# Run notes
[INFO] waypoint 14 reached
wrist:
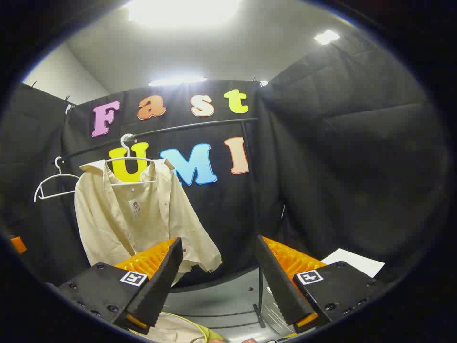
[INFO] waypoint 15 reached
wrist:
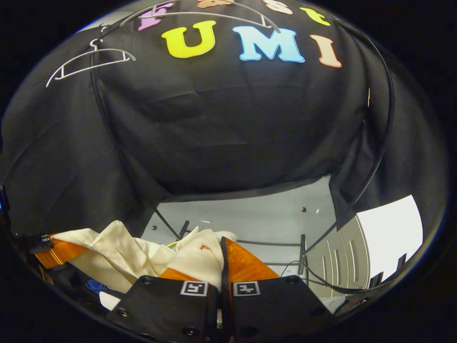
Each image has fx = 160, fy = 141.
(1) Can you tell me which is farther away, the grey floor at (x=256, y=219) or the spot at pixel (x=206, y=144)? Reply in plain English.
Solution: Measured from the camera, the farther of the grey floor at (x=256, y=219) and the spot at pixel (x=206, y=144) is the grey floor at (x=256, y=219).
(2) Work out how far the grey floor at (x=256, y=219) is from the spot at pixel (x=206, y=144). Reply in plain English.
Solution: distance from the grey floor at (x=256, y=219) to the spot at pixel (x=206, y=144) is roughly 69.7 centimetres
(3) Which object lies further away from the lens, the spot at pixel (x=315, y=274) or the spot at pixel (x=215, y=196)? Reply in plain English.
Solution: Seen from the camera, of the spot at pixel (x=315, y=274) and the spot at pixel (x=215, y=196) the further one is the spot at pixel (x=215, y=196).
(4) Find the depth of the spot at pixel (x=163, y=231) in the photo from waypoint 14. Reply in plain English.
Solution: The estimated depth of the spot at pixel (x=163, y=231) in the photo from waypoint 14 from the camera is 48.1 centimetres.
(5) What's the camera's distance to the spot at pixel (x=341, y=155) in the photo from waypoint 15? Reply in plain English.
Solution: The range from the camera to the spot at pixel (x=341, y=155) in the photo from waypoint 15 is 101.4 centimetres.
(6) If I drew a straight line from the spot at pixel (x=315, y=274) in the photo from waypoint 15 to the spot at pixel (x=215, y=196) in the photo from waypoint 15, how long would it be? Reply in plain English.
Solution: Between the spot at pixel (x=315, y=274) in the photo from waypoint 15 and the spot at pixel (x=215, y=196) in the photo from waypoint 15, the distance is 101.2 centimetres.
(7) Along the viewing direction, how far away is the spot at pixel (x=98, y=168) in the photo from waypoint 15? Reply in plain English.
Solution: The depth at the spot at pixel (x=98, y=168) in the photo from waypoint 15 is 68.6 centimetres.
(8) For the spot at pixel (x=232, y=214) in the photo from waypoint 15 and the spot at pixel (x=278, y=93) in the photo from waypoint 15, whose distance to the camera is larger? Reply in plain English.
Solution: Of the two, the spot at pixel (x=232, y=214) in the photo from waypoint 15 and the spot at pixel (x=278, y=93) in the photo from waypoint 15, the farther is the spot at pixel (x=232, y=214) in the photo from waypoint 15.
